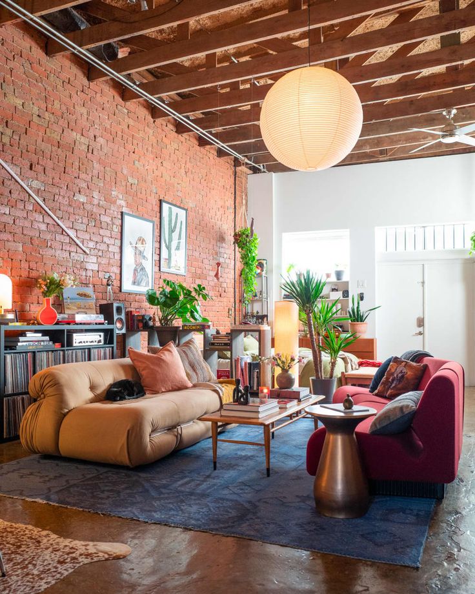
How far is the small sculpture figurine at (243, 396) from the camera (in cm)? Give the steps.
Endpoints: (245, 385), (244, 405)
True size: about 14.4 cm
Size in pixels = sqrt((245 - 244)^2 + (405 - 385)^2) = 20 px
Focal length: about 550 px
Depth = focal length * true size / size in pixels = 550 * 14.4 / 20 = 396.0 cm
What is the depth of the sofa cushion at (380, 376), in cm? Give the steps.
Endpoints: (391, 356), (371, 393)
True size: about 40.1 cm
Size in pixels = sqrt((391 - 371)^2 + (393 - 356)^2) = 42 px
Depth = focal length * true size / size in pixels = 550 * 40.1 / 42 = 525.1 cm
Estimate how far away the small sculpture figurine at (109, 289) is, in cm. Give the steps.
Endpoints: (109, 273), (110, 301)
True size: about 34.6 cm
Size in pixels = sqrt((110 - 109)^2 + (301 - 273)^2) = 28 px
Depth = focal length * true size / size in pixels = 550 * 34.6 / 28 = 679.6 cm
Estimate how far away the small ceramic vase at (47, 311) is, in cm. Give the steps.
Endpoints: (47, 297), (47, 325)
True size: about 27.5 cm
Size in pixels = 325 - 297 = 28 px
Depth = focal length * true size / size in pixels = 550 * 27.5 / 28 = 540.2 cm
